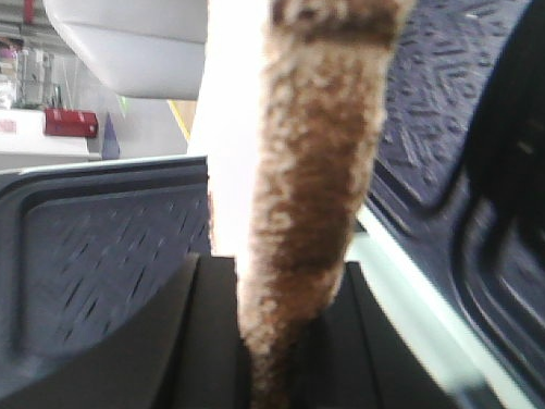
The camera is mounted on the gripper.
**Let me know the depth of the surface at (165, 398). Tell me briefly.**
Maybe 0.074 m.

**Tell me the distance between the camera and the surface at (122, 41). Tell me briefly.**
Approximately 1.117 m.

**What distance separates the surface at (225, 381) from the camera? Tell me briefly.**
Somewhere near 0.081 m.

